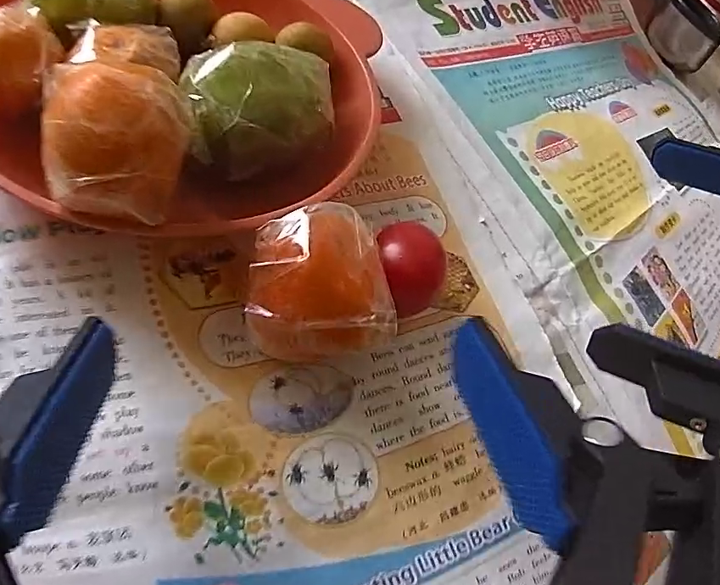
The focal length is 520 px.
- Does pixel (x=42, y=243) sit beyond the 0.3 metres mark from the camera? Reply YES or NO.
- NO
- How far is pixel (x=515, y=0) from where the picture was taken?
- Approx. 0.28 metres
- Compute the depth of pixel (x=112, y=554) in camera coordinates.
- Approx. 0.11 metres
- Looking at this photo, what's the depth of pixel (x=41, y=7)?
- Approx. 0.13 metres
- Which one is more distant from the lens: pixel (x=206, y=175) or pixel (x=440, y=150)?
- Pixel (x=440, y=150)
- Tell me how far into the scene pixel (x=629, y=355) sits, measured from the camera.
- Approx. 0.13 metres
